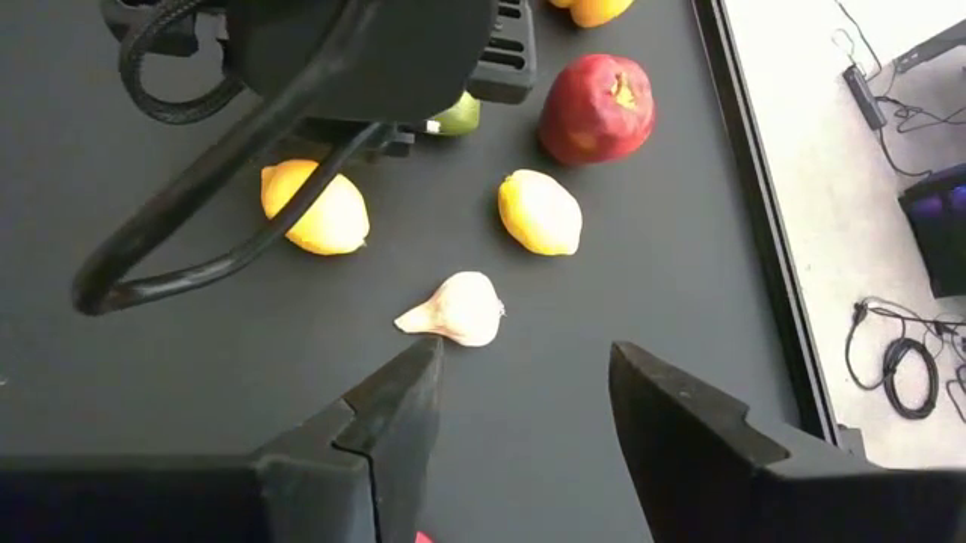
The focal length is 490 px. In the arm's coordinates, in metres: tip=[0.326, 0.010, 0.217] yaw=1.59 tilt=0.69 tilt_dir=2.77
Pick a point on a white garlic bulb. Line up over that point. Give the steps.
White garlic bulb: pixel (452, 308)
Where the gripper would land: (398, 388)
Offset right in the image ~ 0.026 m
Offset up in the image ~ 0.049 m
Image right, in the arm's axes = (cos(yaw), sin(yaw)) = (cos(1.59), sin(1.59)) = (-0.019, 1.000)
Image up, in the arm's axes = (-sin(yaw), cos(yaw)) = (-1.000, -0.019)
Move = offset right * image right + offset up * image up = 0.026 * (-0.019, 1.000) + 0.049 * (-1.000, -0.019) = (-0.049, 0.025) m
New position = tip + move = (0.326, 0.010) + (-0.049, 0.025) = (0.277, 0.035) m
Distance to move = sqrt((-0.049)**2 + 0.025**2) = 0.055 m
Lined up already (within 0.02 m)? 0.055 >= 0.02, so no
